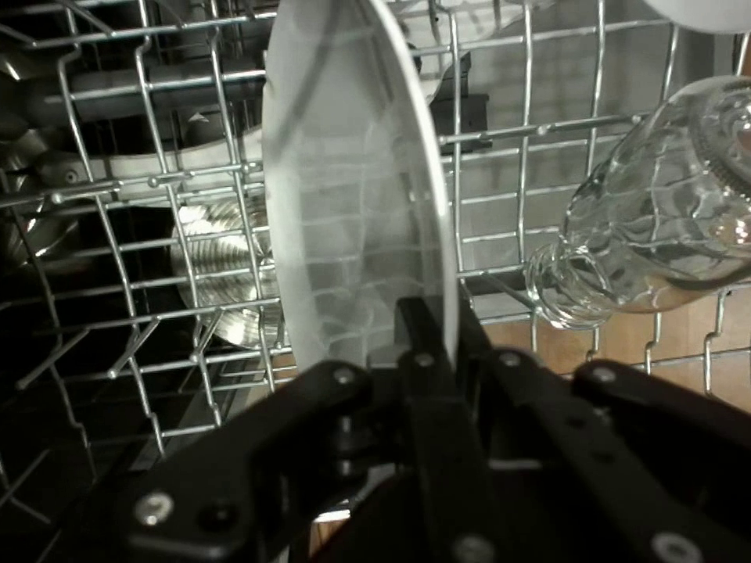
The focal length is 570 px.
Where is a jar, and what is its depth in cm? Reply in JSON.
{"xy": [698, 195], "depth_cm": 21.6}
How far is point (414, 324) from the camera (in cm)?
15.1
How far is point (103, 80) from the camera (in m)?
0.309
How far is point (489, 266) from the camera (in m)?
0.391
